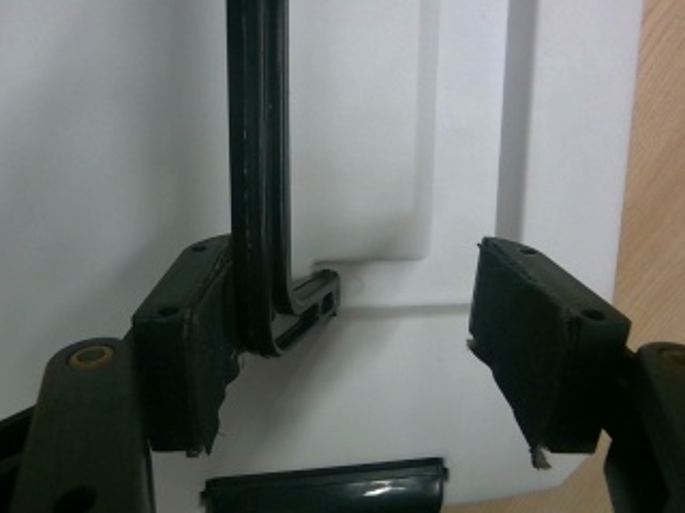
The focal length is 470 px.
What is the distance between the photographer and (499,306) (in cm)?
9.2

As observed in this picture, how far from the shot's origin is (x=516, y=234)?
0.134 meters

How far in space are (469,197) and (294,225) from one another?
1.98 inches

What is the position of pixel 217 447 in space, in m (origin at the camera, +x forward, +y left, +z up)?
(0.126, 0.035, -0.053)

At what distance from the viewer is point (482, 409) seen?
0.454ft

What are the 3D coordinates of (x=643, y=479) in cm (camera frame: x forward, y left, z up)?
(6.6, -4.1, -3.1)

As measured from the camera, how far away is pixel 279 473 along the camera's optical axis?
0.130 metres

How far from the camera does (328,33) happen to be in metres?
0.120

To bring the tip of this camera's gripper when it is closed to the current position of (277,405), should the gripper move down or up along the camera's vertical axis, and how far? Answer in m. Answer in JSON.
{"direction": "down", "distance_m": 0.034}

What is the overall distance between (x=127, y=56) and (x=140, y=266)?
0.052 metres

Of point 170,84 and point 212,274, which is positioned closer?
point 212,274

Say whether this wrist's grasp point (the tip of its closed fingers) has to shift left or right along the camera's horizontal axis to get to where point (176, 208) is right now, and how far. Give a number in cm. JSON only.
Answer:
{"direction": "left", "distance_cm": 4.5}

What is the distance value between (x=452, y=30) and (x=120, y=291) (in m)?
0.112

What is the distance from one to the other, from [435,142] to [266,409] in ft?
0.287

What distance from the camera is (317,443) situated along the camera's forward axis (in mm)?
131

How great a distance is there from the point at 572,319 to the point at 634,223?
0.118 meters

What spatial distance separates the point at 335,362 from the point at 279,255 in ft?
0.199

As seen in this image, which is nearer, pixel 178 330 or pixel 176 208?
pixel 178 330

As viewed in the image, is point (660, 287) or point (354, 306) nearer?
point (354, 306)

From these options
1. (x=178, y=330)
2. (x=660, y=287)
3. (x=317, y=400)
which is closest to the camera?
(x=178, y=330)

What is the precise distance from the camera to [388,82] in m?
0.125

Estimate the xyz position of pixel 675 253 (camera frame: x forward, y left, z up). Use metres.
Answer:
(0.173, -0.119, 0.001)

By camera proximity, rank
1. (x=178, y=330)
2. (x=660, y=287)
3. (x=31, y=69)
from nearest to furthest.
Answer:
(x=178, y=330), (x=31, y=69), (x=660, y=287)

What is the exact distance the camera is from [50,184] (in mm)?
110

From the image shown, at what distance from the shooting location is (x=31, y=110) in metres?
0.107

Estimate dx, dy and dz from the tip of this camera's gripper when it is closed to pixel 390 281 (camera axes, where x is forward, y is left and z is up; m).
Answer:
(0.018, -0.011, 0.001)

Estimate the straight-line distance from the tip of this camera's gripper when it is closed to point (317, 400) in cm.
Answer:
3.8
